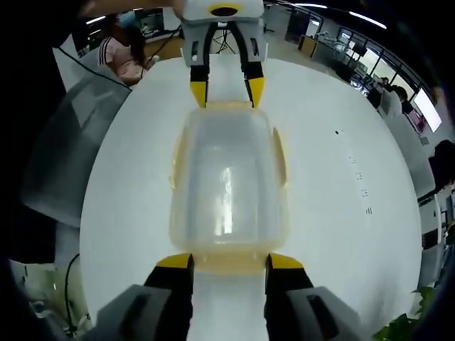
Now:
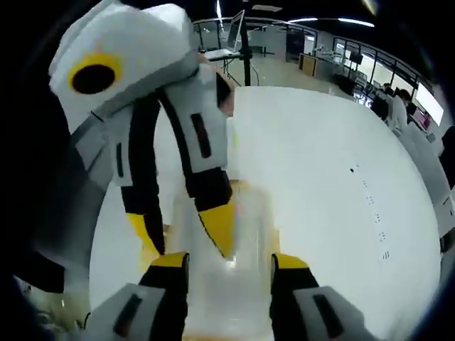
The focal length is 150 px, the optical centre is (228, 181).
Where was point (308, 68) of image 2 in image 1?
[307, 50]
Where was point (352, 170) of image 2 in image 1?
[337, 132]
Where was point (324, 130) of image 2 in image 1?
[316, 99]
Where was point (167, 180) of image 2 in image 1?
[170, 124]
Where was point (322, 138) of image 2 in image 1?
[313, 104]
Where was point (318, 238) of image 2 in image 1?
[308, 179]
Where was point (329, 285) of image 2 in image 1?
[321, 225]
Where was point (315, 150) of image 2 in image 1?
[306, 112]
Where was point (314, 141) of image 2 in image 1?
[306, 106]
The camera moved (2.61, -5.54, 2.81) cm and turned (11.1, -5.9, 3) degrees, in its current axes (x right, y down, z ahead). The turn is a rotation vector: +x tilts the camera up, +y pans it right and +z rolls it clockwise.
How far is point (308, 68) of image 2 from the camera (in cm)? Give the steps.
Same point in image 1: (307, 50)
Lens distortion: too large to triangulate
Depth ≈ 298.5 cm
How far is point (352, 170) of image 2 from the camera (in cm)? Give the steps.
Same point in image 1: (337, 132)
Lens distortion: too large to triangulate
Depth ≈ 26.1 cm
